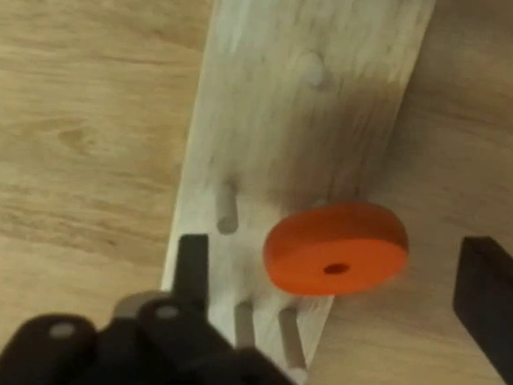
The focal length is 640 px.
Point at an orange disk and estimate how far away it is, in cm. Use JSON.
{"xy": [335, 249], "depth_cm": 15.8}
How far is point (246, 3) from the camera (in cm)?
15.8
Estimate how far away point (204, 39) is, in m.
0.173
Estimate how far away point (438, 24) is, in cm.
17.3
